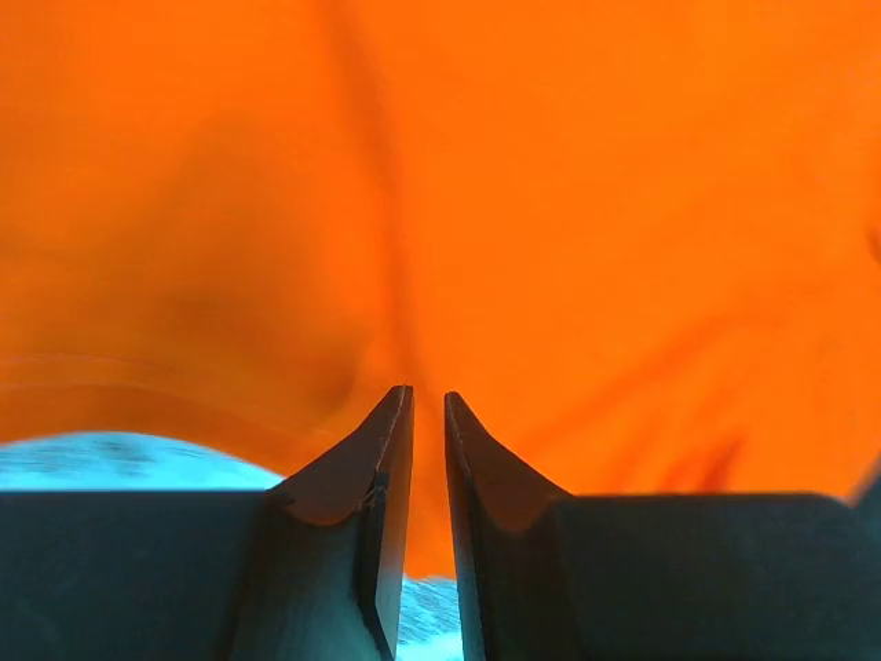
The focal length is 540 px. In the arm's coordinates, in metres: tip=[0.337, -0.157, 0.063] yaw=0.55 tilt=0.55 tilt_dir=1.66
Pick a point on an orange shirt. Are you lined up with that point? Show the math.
Orange shirt: at (588, 216)
Going straight down, the gripper lands at: (402, 357)
Offset right in the image ≈ 0.068 m
Offset up in the image ≈ 0.040 m
Image right, in the arm's axes = (cos(yaw), sin(yaw)) = (cos(0.55), sin(0.55)) = (0.853, 0.523)
Image up, in the arm's axes = (-sin(yaw), cos(yaw)) = (-0.523, 0.853)
Move = offset right · image right + offset up · image up = 0.068 · (0.853, 0.523) + 0.040 · (-0.523, 0.853) = (0.037, 0.070) m
Goal = tip + move = (0.337, -0.157) + (0.037, 0.070) = (0.374, -0.087) m
Distance to move = √(0.037² + 0.070²) = 0.079 m
Lined up (within 0.02 m)? 0.079 ≥ 0.02, so no
